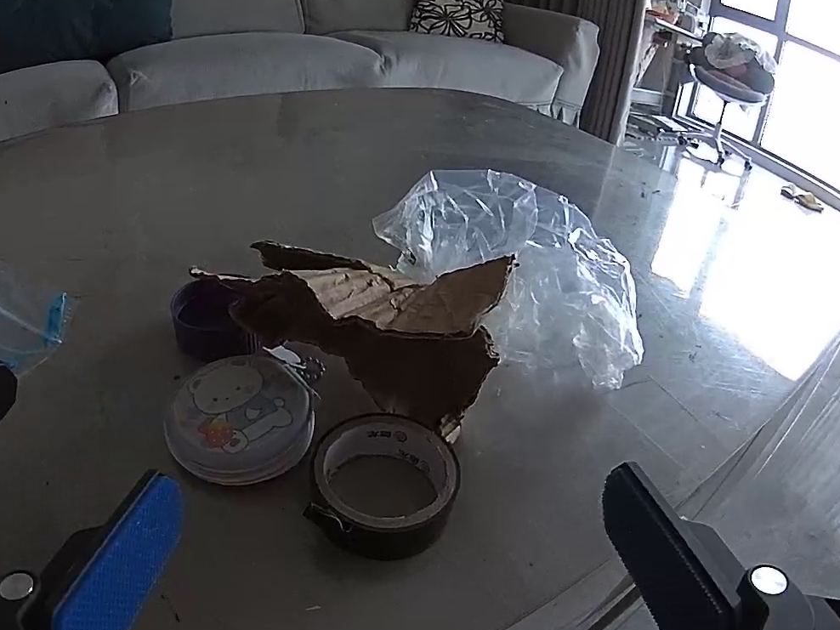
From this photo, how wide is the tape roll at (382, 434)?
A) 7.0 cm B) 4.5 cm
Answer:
B) 4.5 cm
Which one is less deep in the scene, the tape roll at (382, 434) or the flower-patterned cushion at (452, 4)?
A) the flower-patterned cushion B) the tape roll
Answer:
B) the tape roll
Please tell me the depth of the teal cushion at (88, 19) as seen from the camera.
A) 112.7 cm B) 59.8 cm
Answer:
A) 112.7 cm
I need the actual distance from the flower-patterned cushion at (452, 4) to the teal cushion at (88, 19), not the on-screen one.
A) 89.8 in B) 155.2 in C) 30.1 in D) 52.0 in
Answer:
D) 52.0 in
